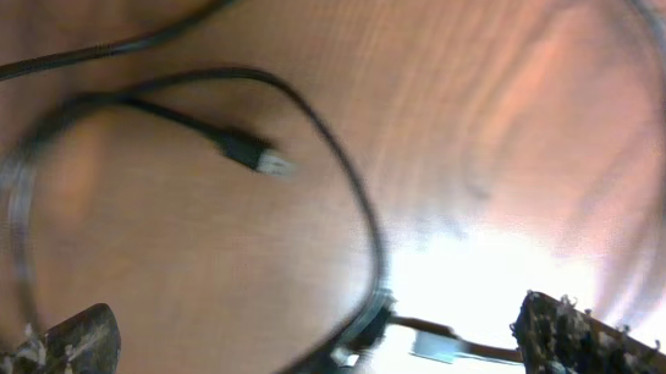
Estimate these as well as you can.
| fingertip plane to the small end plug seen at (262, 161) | 0.111 meters |
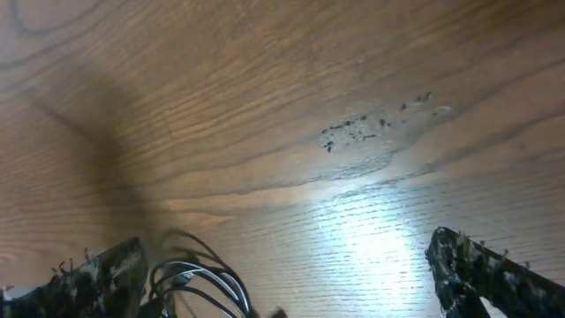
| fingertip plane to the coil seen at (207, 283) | 0.149 meters |
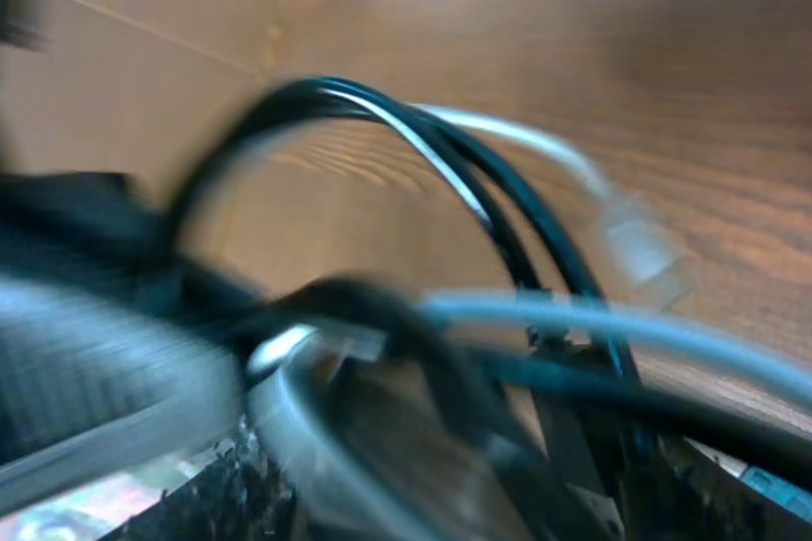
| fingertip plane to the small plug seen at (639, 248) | 0.192 meters |
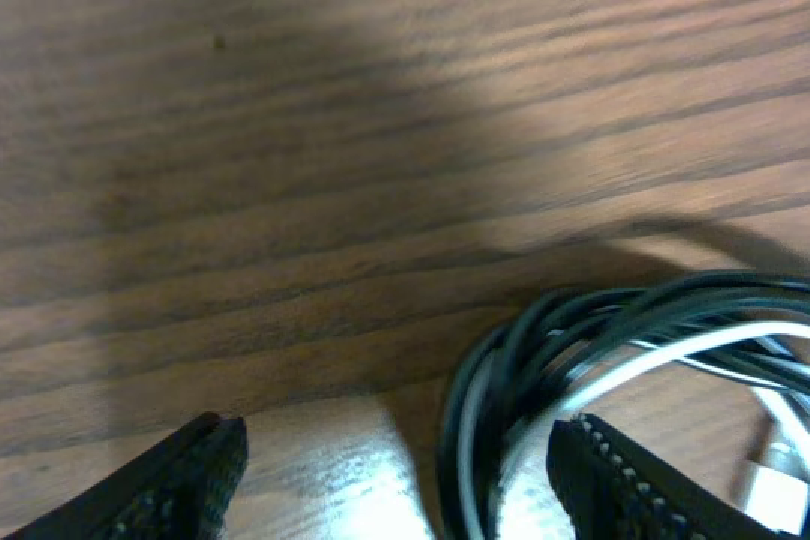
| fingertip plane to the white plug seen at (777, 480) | 0.020 meters |
